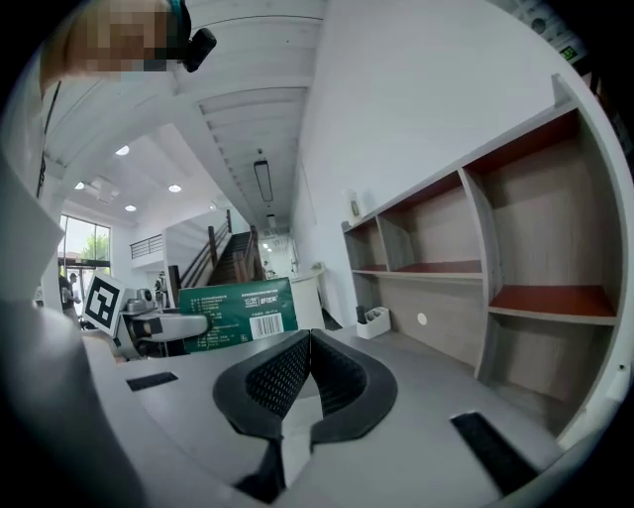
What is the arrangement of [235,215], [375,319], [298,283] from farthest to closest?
[235,215] > [298,283] > [375,319]

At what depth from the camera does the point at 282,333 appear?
19.1cm

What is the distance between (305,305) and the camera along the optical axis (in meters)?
1.42

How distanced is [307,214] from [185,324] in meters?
2.01

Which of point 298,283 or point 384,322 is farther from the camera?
point 298,283

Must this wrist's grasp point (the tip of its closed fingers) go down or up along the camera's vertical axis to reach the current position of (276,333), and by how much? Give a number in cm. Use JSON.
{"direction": "down", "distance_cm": 5.8}

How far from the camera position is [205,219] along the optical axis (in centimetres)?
377.3

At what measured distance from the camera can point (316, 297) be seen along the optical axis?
145.6cm

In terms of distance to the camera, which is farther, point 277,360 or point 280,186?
point 280,186

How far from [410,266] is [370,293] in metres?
0.36

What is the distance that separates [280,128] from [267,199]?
1.65 m

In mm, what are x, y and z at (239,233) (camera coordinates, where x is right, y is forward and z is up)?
(-2516, 4562, 644)

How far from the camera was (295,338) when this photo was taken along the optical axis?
0.10 meters

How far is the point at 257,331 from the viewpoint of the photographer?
0.590 feet

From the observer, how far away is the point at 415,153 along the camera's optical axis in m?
0.39

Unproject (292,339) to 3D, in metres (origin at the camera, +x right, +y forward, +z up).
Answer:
(-0.016, 0.094, -0.060)

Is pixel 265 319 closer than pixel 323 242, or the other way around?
pixel 265 319

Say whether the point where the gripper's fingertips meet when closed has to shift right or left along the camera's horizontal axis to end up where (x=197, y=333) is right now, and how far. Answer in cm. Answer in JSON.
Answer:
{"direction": "left", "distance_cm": 13.9}

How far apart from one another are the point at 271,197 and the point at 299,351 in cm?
319.2

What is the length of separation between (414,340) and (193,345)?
741 mm

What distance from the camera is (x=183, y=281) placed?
8.772ft

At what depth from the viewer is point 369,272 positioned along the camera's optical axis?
24.28 inches

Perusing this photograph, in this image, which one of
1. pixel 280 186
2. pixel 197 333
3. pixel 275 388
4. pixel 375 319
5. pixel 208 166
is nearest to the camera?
pixel 275 388

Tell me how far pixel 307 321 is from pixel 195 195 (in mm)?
3393

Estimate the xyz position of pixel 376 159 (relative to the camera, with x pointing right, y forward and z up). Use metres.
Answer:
(0.269, 0.570, 0.416)

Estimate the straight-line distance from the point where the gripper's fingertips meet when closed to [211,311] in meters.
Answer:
0.14

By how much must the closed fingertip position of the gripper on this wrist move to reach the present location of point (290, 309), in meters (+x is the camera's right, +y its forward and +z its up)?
(-0.029, 0.099, -0.027)
